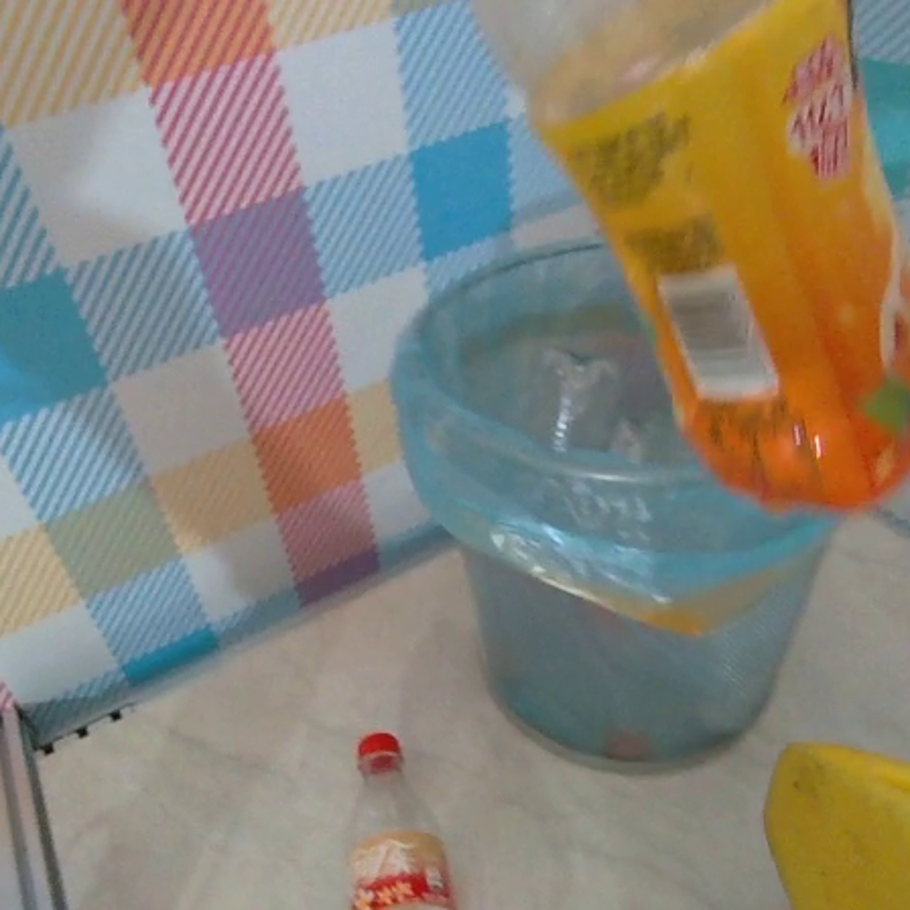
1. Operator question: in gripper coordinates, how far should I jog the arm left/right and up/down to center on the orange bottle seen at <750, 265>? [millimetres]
79mm right, then 42mm up
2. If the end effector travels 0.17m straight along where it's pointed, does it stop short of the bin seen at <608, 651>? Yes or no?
Yes
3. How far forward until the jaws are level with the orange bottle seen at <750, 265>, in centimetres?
10cm
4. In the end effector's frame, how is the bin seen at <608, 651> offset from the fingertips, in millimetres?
144mm right, then 214mm down, then 305mm forward
